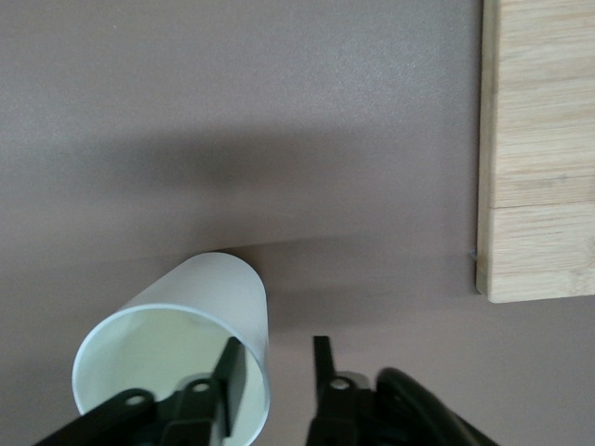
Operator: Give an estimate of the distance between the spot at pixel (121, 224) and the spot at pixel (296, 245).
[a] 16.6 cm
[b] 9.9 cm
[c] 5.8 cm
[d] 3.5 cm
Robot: [b] 9.9 cm
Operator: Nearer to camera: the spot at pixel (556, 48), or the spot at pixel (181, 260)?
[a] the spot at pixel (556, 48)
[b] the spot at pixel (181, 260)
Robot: [a] the spot at pixel (556, 48)
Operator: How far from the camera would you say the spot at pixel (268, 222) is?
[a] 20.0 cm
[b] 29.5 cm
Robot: [a] 20.0 cm
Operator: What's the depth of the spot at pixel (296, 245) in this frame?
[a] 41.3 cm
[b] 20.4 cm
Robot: [b] 20.4 cm
